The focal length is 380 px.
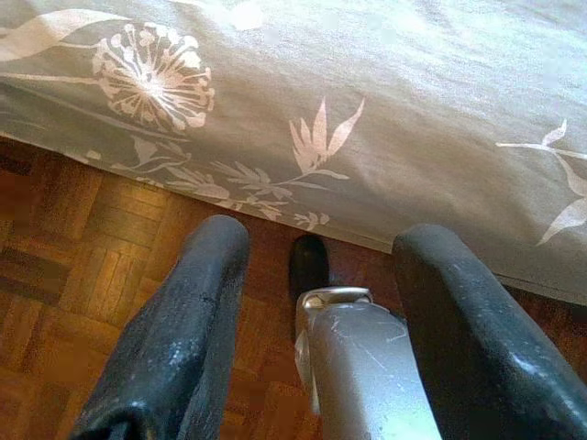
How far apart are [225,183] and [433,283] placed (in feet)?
0.961

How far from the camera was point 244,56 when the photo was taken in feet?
0.745

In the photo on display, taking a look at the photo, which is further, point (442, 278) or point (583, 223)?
point (583, 223)

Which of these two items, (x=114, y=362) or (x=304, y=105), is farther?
(x=304, y=105)

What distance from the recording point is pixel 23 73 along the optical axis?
253mm

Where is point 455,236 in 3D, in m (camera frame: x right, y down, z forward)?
(0.039, 0.004, 0.088)

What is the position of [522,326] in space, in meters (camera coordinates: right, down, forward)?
(0.038, 0.018, 0.061)

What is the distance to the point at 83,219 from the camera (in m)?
0.675

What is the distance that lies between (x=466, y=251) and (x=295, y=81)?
177 mm

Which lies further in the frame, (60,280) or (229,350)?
(60,280)

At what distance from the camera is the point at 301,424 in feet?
2.209

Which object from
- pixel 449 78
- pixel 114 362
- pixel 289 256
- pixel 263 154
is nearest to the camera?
pixel 114 362

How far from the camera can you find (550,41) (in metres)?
0.218

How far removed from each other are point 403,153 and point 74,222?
2.121 feet

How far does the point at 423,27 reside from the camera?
0.220 m

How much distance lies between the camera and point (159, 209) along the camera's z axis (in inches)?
26.51

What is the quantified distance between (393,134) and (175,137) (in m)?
0.155

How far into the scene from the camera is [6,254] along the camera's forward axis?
2.218ft

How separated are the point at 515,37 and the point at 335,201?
0.161 metres

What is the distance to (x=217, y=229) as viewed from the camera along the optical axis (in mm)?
93

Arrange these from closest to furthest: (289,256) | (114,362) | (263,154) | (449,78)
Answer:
(114,362) → (449,78) → (263,154) → (289,256)

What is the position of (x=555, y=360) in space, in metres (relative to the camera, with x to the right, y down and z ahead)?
(0.040, 0.022, 0.056)
